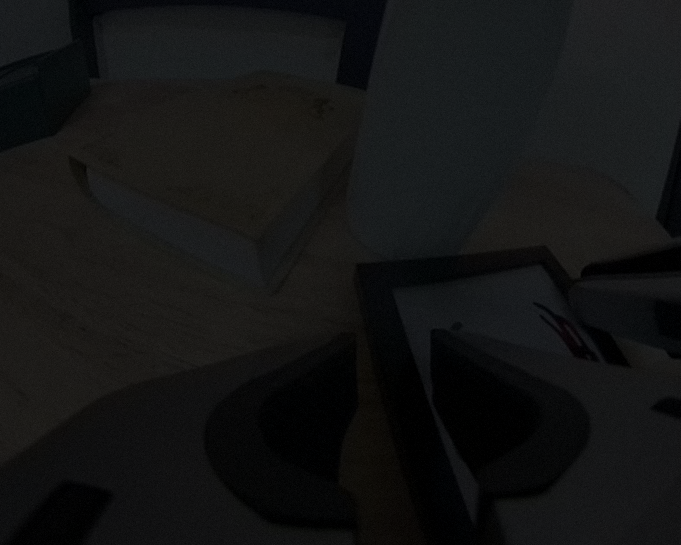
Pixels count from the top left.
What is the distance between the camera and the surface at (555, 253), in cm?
About 17.7 centimetres
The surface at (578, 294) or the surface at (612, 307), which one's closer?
The surface at (612, 307)
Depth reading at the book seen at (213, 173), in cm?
About 11.9 centimetres
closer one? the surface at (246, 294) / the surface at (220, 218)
The surface at (220, 218)
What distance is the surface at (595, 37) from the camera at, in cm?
About 28.7 centimetres
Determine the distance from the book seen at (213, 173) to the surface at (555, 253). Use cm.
About 25.5 centimetres
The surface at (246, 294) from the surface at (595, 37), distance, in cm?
About 93.1 centimetres
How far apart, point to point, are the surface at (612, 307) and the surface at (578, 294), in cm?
About 2.5 centimetres
